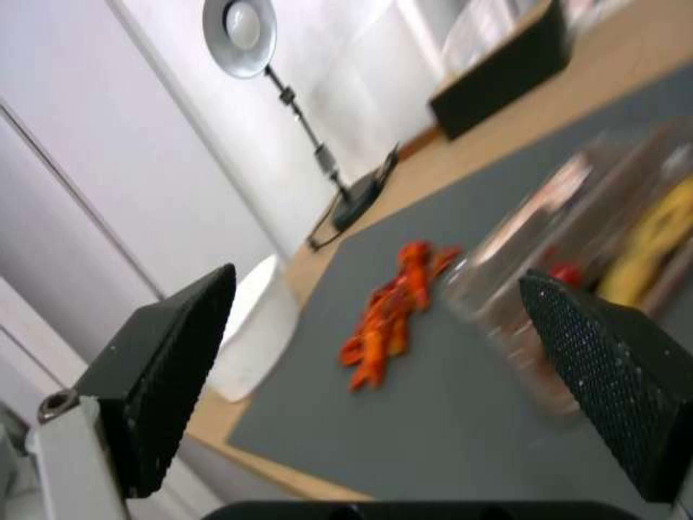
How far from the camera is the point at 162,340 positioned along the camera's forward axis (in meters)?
0.082

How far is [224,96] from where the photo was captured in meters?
1.152

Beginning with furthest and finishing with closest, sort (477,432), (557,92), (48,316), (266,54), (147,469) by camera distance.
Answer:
(48,316) > (266,54) > (557,92) > (477,432) > (147,469)

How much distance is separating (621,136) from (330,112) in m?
0.720

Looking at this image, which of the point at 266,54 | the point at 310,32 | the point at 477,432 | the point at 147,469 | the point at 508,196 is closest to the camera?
the point at 147,469

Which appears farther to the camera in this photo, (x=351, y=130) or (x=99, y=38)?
(x=99, y=38)

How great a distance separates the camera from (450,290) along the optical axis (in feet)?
1.316

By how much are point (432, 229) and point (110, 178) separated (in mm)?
1103

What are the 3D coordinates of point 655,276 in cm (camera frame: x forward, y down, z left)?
(22.3, 0.8, -19.7)

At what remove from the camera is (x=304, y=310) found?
69.2 centimetres

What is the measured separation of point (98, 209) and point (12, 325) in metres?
0.361

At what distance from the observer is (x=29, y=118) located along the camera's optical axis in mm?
1040

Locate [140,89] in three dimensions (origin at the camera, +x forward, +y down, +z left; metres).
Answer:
(1.216, -0.449, 0.728)

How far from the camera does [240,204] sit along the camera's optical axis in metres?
1.359

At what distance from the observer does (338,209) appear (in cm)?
88.5

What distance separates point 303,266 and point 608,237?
695 millimetres

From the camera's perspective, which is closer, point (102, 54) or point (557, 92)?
point (557, 92)

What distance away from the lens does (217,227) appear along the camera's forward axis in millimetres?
1307

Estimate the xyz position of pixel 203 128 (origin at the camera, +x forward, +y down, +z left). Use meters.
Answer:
(1.301, -0.369, 0.539)

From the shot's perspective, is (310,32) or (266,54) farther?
(310,32)

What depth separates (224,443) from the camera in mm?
570

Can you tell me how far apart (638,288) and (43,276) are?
135.3cm

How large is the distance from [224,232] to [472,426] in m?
1.200
